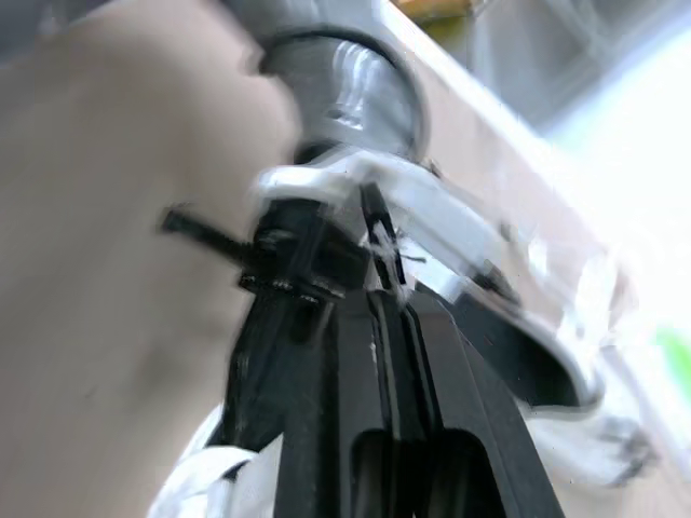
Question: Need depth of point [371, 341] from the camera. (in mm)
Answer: 71 mm

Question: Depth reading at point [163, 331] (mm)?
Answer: 197 mm

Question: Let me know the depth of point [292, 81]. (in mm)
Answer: 193 mm

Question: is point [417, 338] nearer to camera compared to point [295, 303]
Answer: yep

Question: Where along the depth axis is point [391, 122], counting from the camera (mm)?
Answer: 180 mm

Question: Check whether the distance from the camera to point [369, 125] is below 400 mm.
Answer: yep

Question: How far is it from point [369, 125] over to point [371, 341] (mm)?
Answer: 131 mm

